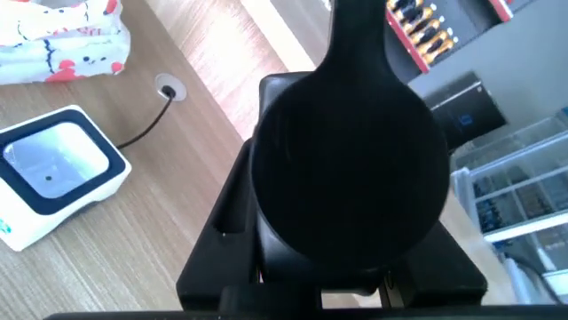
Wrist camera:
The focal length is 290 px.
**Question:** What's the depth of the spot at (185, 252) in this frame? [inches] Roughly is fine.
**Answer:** around 14 inches

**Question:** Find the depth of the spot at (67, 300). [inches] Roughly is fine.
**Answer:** around 10 inches

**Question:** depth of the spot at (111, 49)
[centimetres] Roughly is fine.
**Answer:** around 40 centimetres

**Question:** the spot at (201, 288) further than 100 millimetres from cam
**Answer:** no

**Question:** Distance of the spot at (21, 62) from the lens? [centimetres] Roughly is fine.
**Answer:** around 32 centimetres

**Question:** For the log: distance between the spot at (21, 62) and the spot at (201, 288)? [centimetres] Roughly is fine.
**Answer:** around 40 centimetres

